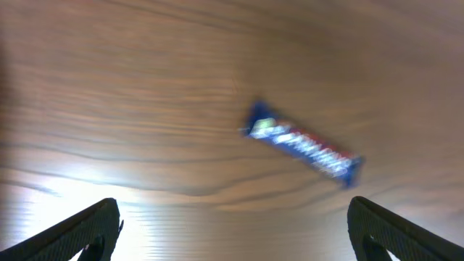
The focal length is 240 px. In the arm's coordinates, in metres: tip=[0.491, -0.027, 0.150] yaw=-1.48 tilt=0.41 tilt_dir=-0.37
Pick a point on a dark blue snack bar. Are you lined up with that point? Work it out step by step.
Dark blue snack bar: pixel (270, 127)
Spot straight below the gripper: (201, 152)
Offset right in the image ≈ 0.069 m
Offset up in the image ≈ 0.027 m
Image right, in the arm's axes = (cos(yaw), sin(yaw)) = (cos(-1.48), sin(-1.48)) = (0.091, -0.996)
Image up, in the arm's axes = (-sin(yaw), cos(yaw)) = (0.996, 0.091)
Move = offset right · image right + offset up · image up = 0.069 · (0.091, -0.996) + 0.027 · (0.996, 0.091) = (0.033, -0.066) m
Goal = tip + move = (0.491, -0.027) + (0.033, -0.066) = (0.524, -0.093) m
Length of the move = √(0.033² + (-0.066)²) = 0.074 m
Lined up (within 0.02 m)? 0.074 ≥ 0.02, so no
